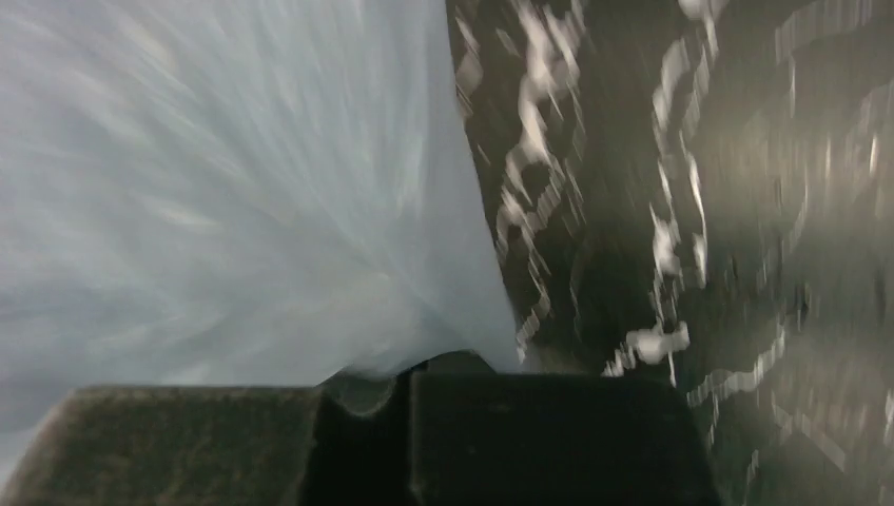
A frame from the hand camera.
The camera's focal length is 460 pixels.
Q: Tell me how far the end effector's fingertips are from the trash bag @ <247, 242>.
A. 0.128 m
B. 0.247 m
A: A
